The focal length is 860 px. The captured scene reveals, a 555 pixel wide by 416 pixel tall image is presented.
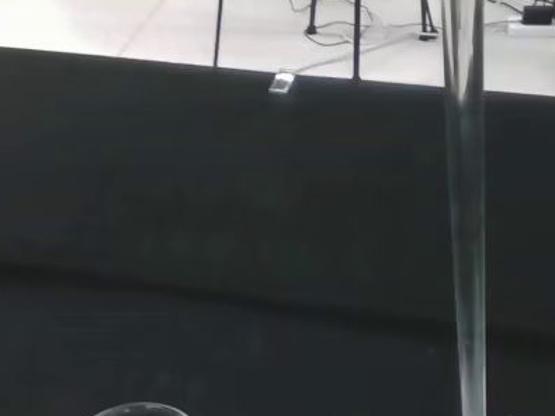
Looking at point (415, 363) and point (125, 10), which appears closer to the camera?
point (415, 363)

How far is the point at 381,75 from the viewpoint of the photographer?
2330mm

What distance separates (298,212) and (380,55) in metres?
1.806

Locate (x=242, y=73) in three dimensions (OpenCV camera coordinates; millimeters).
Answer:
(-35, -135, 878)

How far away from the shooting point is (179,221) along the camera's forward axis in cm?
68.9

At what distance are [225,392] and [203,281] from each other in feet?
0.356

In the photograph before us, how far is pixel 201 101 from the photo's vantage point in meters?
0.838

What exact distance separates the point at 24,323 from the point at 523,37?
2.152 meters

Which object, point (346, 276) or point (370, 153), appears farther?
point (370, 153)

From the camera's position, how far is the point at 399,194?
70.6 cm

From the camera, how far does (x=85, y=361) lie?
57.3cm

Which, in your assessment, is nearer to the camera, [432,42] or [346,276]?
[346,276]

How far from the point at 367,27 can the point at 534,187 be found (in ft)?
6.314

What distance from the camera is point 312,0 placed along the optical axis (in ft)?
8.396

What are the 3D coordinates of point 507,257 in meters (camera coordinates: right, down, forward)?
(0.173, 0.037, 0.637)

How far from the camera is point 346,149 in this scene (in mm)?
762

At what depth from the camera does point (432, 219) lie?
67.8 centimetres
